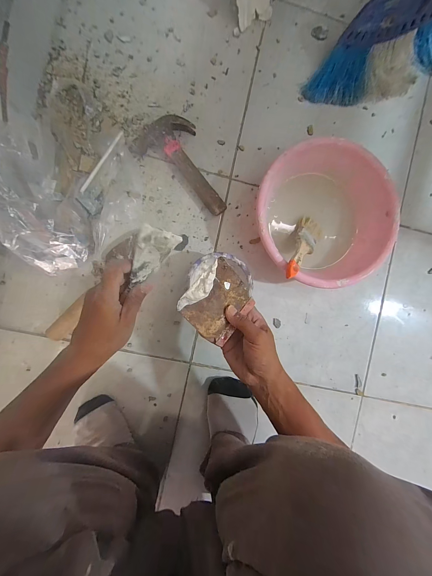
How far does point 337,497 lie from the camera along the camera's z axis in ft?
0.452

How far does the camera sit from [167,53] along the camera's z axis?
1.560 feet

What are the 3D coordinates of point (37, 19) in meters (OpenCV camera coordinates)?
(-0.320, -0.479, 0.416)

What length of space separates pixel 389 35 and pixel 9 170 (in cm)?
76.3

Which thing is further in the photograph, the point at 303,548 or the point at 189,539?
the point at 189,539

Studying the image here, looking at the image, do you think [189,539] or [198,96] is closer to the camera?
[189,539]

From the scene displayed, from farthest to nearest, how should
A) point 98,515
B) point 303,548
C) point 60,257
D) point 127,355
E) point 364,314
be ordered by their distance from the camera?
point 364,314
point 127,355
point 60,257
point 98,515
point 303,548

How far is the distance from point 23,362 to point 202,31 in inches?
30.11

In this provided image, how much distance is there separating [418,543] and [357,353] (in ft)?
1.533

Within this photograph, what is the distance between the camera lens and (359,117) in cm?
52.5

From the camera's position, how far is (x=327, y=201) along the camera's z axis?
498 mm

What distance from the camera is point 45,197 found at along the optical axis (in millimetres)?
406

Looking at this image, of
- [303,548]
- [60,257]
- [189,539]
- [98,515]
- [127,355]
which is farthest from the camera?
[127,355]

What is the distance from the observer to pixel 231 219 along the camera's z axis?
50.0 centimetres

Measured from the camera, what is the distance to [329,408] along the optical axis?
525 millimetres

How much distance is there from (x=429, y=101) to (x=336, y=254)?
0.425 m

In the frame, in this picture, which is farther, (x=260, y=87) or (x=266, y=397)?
(x=260, y=87)

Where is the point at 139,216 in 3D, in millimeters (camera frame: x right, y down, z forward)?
(-156, -146, 476)

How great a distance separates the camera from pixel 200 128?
48.8cm

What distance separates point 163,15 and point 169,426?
2.779ft

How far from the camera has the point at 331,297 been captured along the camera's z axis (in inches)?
20.64

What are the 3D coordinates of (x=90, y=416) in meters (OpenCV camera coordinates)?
(-0.242, 0.247, 0.447)

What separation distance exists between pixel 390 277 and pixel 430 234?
134mm
